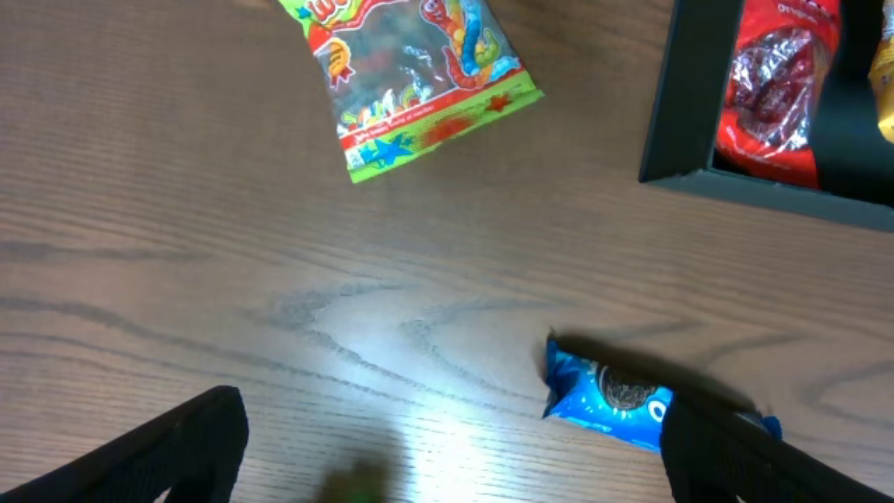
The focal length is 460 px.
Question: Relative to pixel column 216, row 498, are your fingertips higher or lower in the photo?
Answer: Higher.

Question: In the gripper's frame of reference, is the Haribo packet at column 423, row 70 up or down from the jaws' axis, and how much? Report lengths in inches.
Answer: Up: 1.9 in.

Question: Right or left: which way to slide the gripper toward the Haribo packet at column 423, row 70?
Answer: Left.

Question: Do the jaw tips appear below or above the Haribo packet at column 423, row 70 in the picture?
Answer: Below.

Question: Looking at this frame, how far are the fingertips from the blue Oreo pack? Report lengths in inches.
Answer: 9.2 in.

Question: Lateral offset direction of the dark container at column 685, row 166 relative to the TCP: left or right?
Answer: Right.

